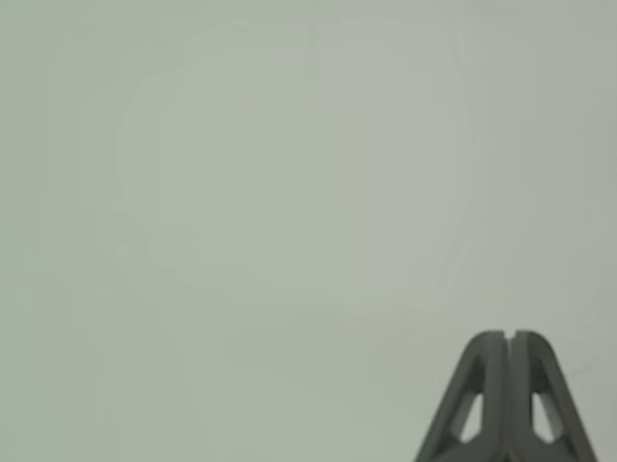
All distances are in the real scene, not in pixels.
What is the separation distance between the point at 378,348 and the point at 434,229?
0.135m

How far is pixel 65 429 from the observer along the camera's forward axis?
757mm

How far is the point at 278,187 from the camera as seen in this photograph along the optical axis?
23.37 inches

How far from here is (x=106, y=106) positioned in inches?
23.40

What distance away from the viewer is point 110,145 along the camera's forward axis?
23.96 inches

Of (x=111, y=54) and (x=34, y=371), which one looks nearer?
(x=111, y=54)

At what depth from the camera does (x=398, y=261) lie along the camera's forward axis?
1.968 feet

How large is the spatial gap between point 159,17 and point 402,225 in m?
0.229

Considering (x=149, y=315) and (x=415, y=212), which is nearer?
(x=415, y=212)

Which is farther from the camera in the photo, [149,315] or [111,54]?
[149,315]

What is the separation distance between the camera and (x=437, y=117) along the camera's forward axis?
0.539 metres

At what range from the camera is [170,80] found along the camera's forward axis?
57.4cm

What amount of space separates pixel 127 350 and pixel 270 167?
0.774 feet

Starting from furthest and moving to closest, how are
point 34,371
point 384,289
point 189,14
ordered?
1. point 34,371
2. point 384,289
3. point 189,14

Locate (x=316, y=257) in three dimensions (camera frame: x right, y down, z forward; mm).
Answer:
(7, 23, 615)

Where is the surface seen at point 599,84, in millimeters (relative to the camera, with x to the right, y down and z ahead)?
(214, -114, 500)

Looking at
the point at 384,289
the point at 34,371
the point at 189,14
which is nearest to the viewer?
the point at 189,14

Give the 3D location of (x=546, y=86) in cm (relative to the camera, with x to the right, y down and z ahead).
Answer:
(17.5, -11.2, 50.9)

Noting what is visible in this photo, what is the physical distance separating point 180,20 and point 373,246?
21.7 centimetres

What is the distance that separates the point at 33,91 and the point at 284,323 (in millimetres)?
259

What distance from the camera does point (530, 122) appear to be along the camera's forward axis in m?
0.524

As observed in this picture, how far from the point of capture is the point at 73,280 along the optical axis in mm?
673

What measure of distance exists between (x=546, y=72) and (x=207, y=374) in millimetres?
416
